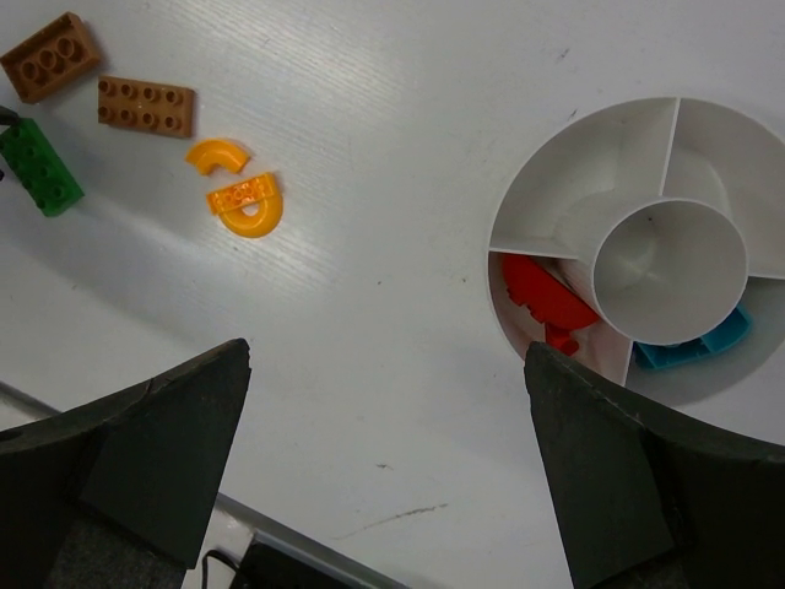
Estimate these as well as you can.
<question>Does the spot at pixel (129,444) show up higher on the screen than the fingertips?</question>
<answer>no</answer>
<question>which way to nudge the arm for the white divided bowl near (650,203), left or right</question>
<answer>right</answer>
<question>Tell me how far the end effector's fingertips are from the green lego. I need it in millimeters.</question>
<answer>322 mm</answer>
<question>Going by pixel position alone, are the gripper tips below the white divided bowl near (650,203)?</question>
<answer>yes</answer>
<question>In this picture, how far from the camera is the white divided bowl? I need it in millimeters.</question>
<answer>192 mm</answer>
